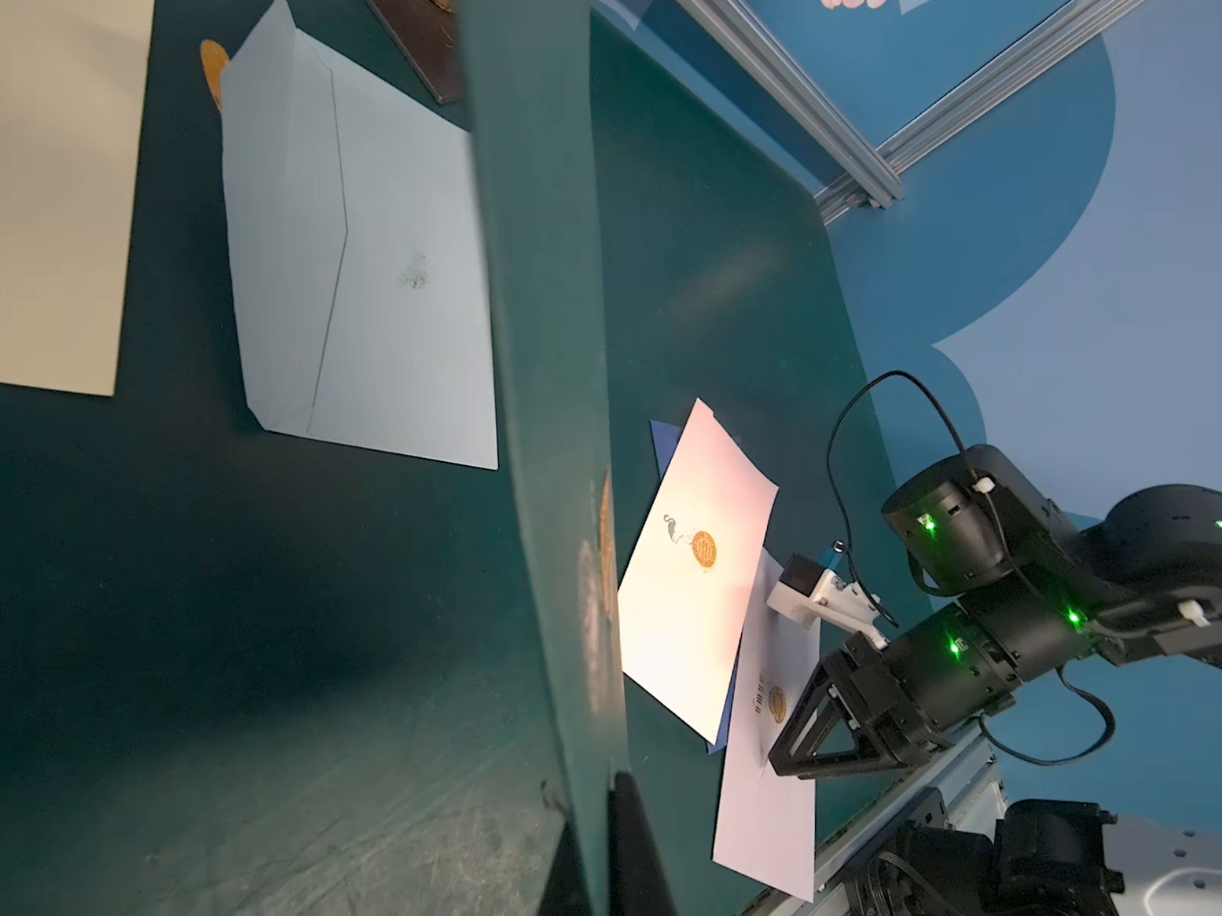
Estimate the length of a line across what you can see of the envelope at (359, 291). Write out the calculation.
Actual size ≈ 20.7 cm
Endpoints: (342, 56), (371, 448)
Apparent size = √((371 − 342)² + (448 − 56)²) = 393 px
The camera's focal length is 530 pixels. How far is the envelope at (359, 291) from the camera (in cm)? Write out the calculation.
Depth = focal length × actual size / apparent size = 530 × 20.7 / 393 = 27.9 cm
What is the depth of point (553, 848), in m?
0.254
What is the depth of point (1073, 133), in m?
0.588
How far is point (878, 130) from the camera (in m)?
0.679
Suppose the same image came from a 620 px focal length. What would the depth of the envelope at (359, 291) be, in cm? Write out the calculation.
Depth = focal length × actual size / apparent size = 620 × 20.7 / 393 = 32.7 cm
